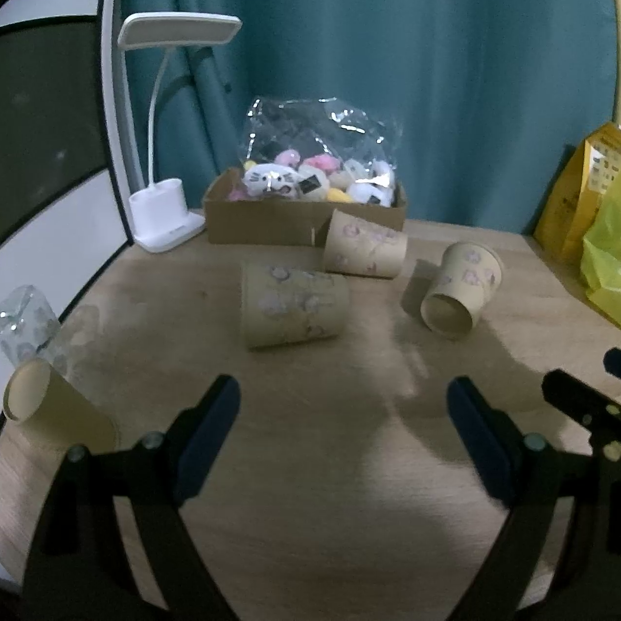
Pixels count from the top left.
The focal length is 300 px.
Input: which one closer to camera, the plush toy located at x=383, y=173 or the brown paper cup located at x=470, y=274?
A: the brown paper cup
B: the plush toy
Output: A
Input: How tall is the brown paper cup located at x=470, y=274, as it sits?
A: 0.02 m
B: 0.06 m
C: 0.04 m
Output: B
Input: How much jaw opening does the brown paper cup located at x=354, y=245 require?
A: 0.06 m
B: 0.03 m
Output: A
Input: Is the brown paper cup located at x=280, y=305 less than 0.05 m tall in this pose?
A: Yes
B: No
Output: B
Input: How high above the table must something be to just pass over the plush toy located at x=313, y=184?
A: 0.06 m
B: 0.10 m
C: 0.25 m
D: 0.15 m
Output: B
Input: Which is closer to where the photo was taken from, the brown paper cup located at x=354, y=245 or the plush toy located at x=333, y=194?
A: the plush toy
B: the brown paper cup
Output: B
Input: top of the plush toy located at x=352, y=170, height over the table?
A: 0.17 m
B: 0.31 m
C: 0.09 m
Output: C
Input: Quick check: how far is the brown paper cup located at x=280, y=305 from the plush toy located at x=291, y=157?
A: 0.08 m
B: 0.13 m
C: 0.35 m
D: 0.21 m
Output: D
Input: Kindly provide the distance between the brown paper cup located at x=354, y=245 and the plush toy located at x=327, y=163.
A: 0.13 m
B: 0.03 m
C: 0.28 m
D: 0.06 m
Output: A
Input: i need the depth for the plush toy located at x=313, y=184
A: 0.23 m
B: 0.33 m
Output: B
